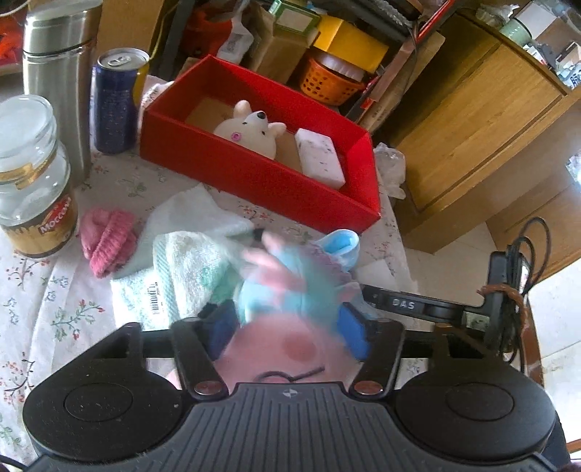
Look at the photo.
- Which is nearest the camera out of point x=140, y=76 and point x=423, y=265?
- Point x=140, y=76.
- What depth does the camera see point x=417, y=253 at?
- About 90.6 centimetres.
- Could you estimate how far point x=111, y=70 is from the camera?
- About 16.0 centimetres.
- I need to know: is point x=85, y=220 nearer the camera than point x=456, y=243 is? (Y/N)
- Y.
